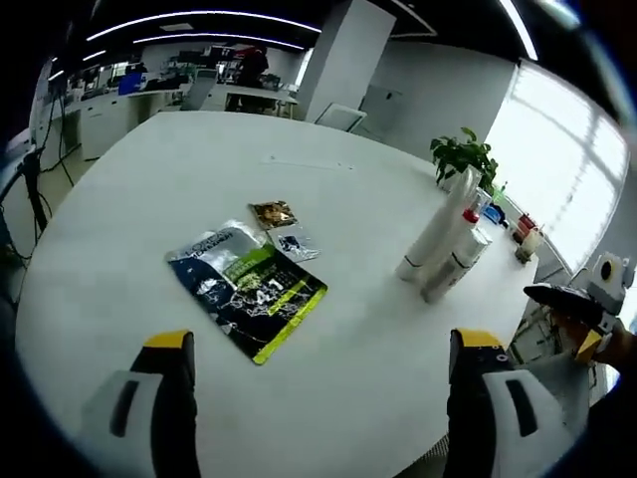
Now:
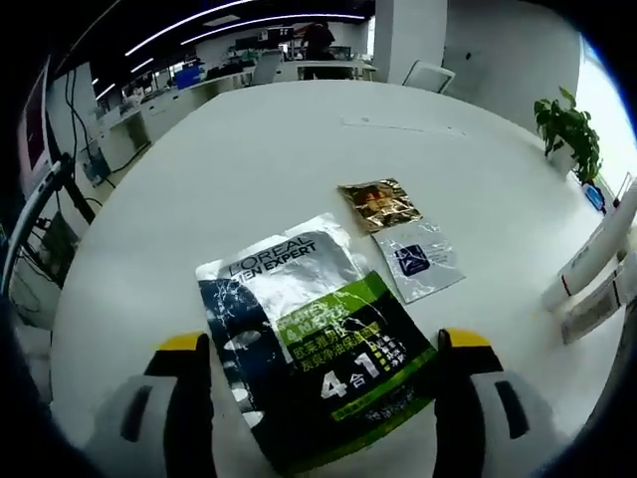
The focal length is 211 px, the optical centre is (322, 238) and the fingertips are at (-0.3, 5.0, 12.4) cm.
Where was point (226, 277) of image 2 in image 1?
[186, 256]
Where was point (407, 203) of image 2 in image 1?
[290, 215]
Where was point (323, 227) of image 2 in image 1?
[238, 226]
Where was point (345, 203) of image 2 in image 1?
[252, 213]
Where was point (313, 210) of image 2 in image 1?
[231, 216]
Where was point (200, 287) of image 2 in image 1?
[170, 264]
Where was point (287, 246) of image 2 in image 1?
[216, 236]
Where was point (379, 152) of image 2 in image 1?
[278, 183]
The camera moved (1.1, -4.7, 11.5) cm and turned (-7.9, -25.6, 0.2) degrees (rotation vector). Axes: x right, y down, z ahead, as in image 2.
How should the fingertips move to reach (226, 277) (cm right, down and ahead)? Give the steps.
Same point in image 1: (186, 256)
Lens distortion: too large to triangulate
Depth by eye ≈ 14.2 cm
Right of the camera ≈ -7.1 cm
Down from the camera ≈ 2.9 cm
From the fingertips = (right, down, depth) − fingertips = (-7.1, 2.9, 14.2) − (-0.3, 5.0, 12.4) = (-6.8, -2.1, 1.8) cm
Between the fingers? no
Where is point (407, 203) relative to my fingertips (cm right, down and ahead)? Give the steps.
Same point in image 1: (290, 215)
Lens distortion: too large to triangulate
Depth by eye ≈ 19.0 cm
Right of the camera ≈ 8.2 cm
Down from the camera ≈ -3.4 cm
From the fingertips = (right, down, depth) − fingertips = (8.2, -3.4, 19.0) − (-0.3, 5.0, 12.4) = (8.5, -8.4, 6.6) cm
Between the fingers? no
